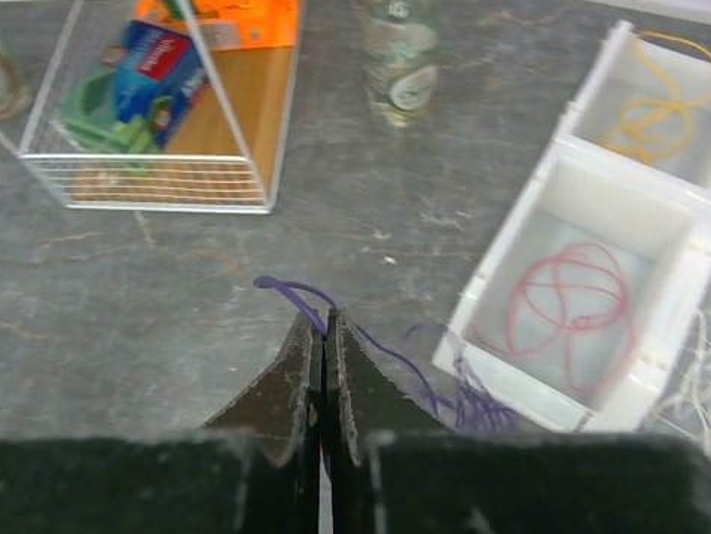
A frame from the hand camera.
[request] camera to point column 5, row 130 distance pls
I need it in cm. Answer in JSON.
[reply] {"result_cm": 58.1}
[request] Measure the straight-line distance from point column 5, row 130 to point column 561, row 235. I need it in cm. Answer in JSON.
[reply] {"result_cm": 55.3}
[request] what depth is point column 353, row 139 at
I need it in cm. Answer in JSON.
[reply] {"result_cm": 54.6}
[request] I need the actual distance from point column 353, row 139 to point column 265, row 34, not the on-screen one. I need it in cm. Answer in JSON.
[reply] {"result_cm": 14.6}
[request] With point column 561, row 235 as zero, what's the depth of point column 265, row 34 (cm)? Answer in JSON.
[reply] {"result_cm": 9.0}
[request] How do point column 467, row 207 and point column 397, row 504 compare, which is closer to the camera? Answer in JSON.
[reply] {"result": "point column 397, row 504"}
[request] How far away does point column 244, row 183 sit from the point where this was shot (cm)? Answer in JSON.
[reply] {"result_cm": 50.9}
